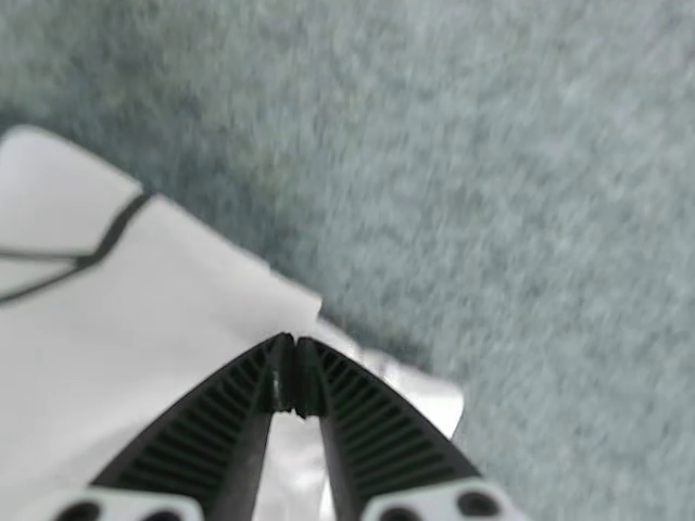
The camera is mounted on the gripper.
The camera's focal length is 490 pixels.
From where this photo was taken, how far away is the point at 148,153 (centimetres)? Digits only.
15.1
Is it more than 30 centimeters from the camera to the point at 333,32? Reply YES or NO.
NO
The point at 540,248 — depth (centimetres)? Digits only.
15.2
